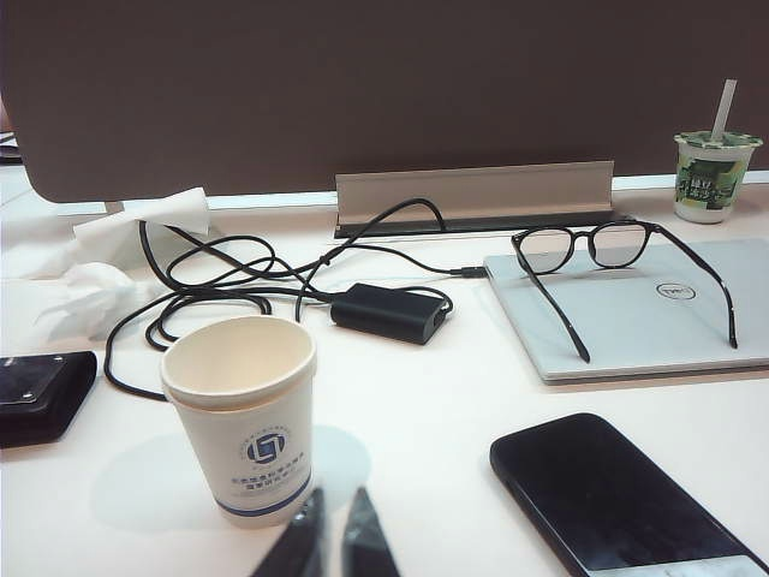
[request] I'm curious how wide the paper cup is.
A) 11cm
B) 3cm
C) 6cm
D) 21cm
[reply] C)
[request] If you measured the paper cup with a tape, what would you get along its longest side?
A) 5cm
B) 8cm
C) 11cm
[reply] C)
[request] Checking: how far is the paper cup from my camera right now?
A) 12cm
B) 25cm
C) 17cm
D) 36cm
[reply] B)
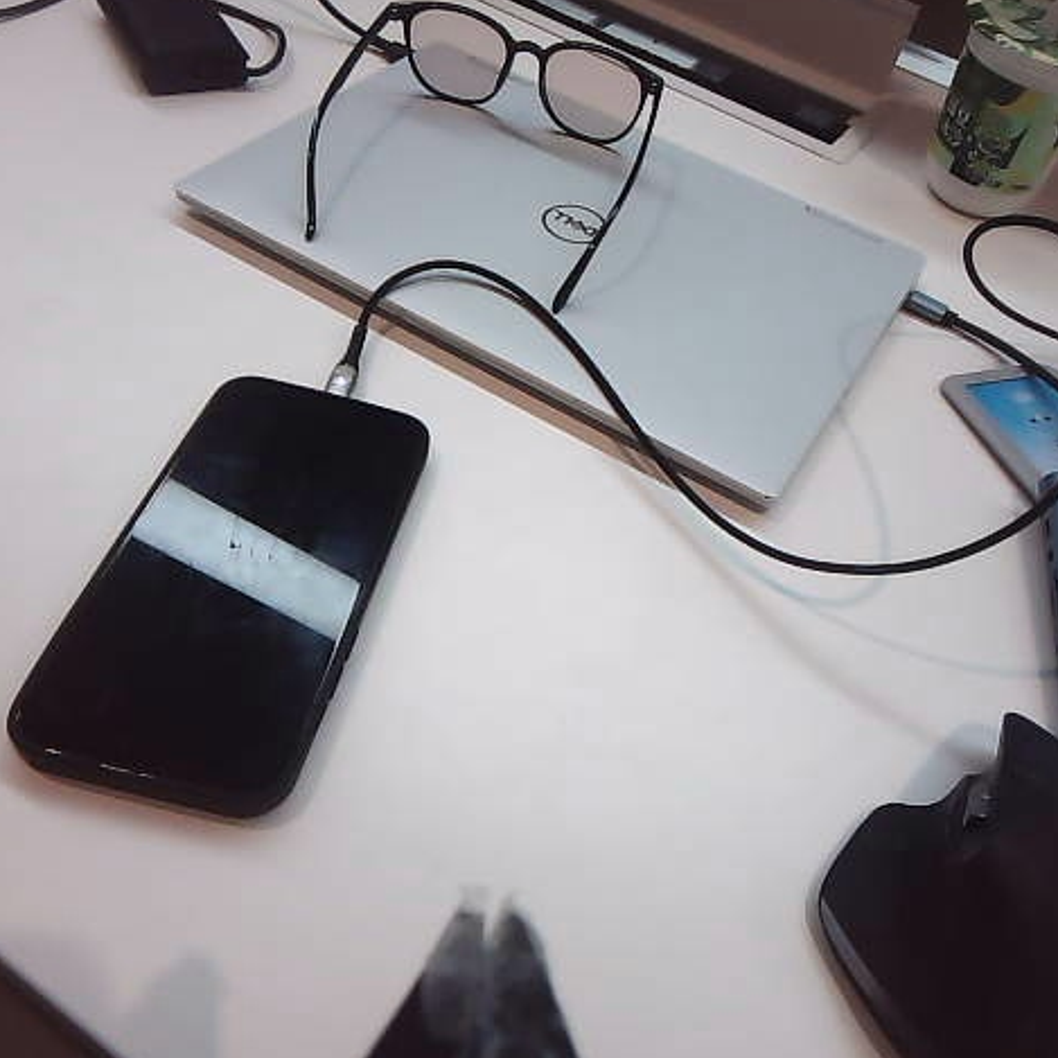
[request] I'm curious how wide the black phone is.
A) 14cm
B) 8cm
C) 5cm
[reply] B)
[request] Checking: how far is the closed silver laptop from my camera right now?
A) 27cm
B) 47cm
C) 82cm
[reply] B)
